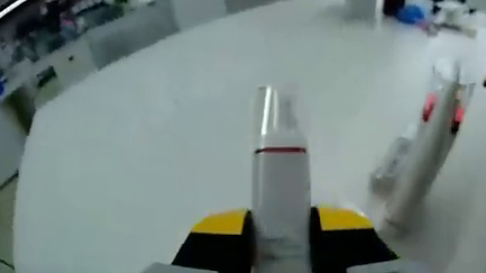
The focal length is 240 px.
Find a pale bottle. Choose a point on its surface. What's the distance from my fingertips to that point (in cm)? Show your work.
Where the fingertips would meet: pixel (266, 199), depth ~ 12.4 cm
Pale bottle: pixel (282, 219), depth ~ 9.9 cm
Ahead = object depth - fingertip depth = 9.9 - 12.4 = -2.5 cm
Right of the fingertips ~ 0.7 cm
Down from the fingertips ~ 0.0 cm
Straight-line distance = sqrt(ahead**2 + right**2 + down**2) = sqrt((-2.5)**2 + 0.7**2 + 0.0**2) = 2.6 cm
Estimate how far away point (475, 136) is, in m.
0.287
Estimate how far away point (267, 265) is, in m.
0.088
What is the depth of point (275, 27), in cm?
84.4
